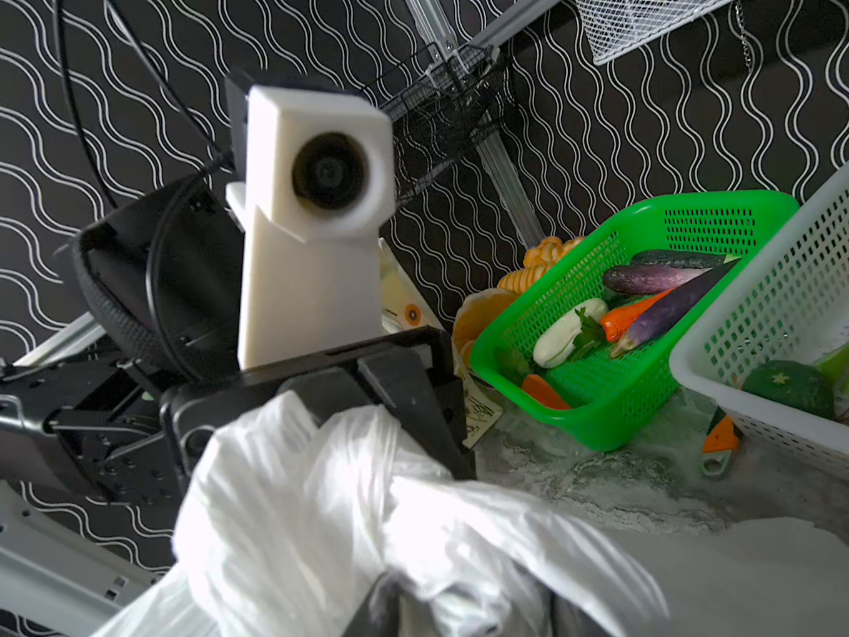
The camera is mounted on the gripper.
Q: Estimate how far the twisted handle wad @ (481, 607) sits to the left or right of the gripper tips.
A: right 0.2 cm
